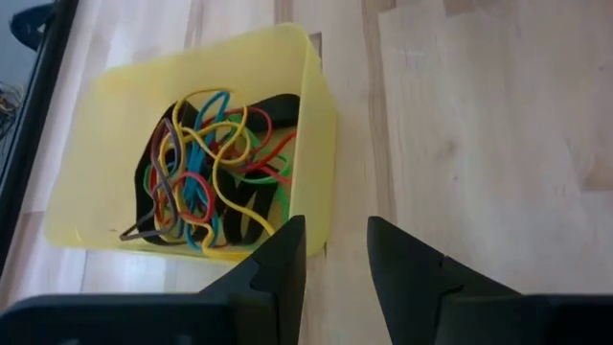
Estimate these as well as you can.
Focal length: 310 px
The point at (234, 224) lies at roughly 196 mm from the camera.
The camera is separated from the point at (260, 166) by 191 mm.
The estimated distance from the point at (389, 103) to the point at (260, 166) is 92 mm.
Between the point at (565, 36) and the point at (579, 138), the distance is 60 mm.
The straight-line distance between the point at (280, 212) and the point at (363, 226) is 56 mm.
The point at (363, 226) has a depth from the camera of 185 mm.
